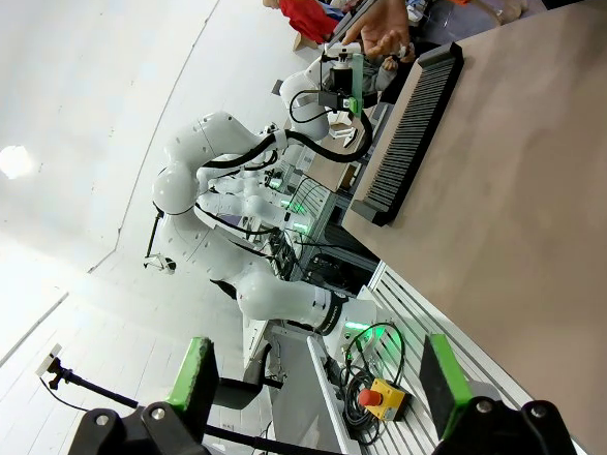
**Which one is closer up, the PCB seen at (356, 79) or the surface at (97, 298)?**
Looking at the PCB seen at (356, 79) and the surface at (97, 298), what sits nearer the lens is the PCB seen at (356, 79).

**What's the straight distance from the surface at (175, 25) over to the PCB seen at (356, 79)?**
As the crow flies, the surface at (175, 25) to the PCB seen at (356, 79) is 4.78 m.

**distance camera the surface at (408, 189)**
The camera is separated from the surface at (408, 189) by 0.82 m.

